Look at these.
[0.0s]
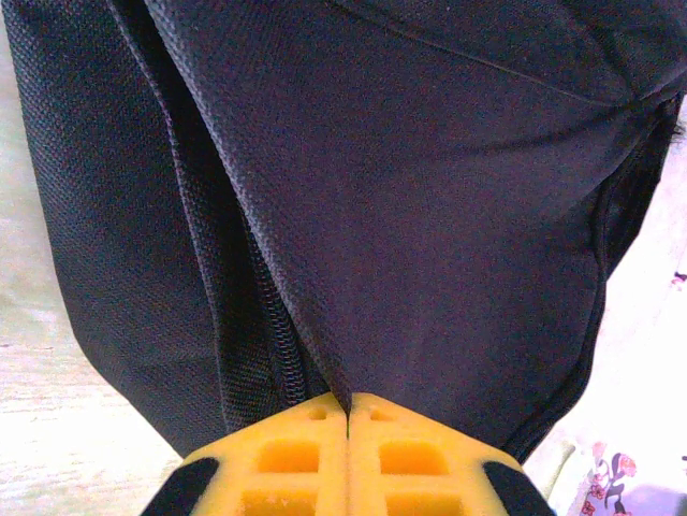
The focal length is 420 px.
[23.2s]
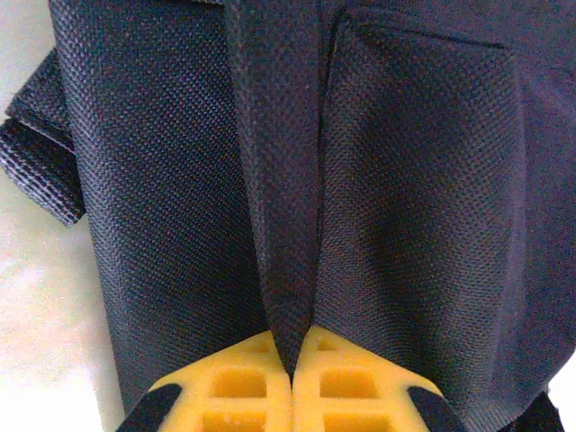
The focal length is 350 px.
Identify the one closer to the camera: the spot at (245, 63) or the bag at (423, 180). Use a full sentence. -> Comparing the spot at (245, 63) and the bag at (423, 180), the smaller distance from the camera belongs to the spot at (245, 63).
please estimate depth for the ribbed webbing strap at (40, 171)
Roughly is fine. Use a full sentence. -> From the lens, the ribbed webbing strap at (40, 171) is about 85 millimetres away.
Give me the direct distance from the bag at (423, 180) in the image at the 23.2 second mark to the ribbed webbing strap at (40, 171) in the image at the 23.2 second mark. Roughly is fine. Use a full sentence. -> Going straight from the bag at (423, 180) in the image at the 23.2 second mark to the ribbed webbing strap at (40, 171) in the image at the 23.2 second mark covers 94 millimetres.
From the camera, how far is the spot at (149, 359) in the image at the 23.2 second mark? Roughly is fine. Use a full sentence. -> The distance between the camera and the spot at (149, 359) in the image at the 23.2 second mark comes out to 94 millimetres.
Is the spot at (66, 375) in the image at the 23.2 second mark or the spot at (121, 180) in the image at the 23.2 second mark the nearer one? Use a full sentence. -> Comparing the spot at (66, 375) in the image at the 23.2 second mark and the spot at (121, 180) in the image at the 23.2 second mark, the smaller distance from the camera belongs to the spot at (121, 180) in the image at the 23.2 second mark.
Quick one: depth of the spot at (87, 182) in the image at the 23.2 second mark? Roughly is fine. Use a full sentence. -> The distance between the lens and the spot at (87, 182) in the image at the 23.2 second mark is 80 millimetres.
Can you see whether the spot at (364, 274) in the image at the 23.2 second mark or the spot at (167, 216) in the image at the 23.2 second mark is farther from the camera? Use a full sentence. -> Of the spot at (364, 274) in the image at the 23.2 second mark and the spot at (167, 216) in the image at the 23.2 second mark, the one with the larger depth is the spot at (364, 274) in the image at the 23.2 second mark.
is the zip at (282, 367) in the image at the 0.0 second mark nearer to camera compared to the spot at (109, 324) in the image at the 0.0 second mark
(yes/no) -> yes
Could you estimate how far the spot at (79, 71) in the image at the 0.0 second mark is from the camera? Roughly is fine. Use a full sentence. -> The spot at (79, 71) in the image at the 0.0 second mark lies at roughly 109 millimetres from the camera.
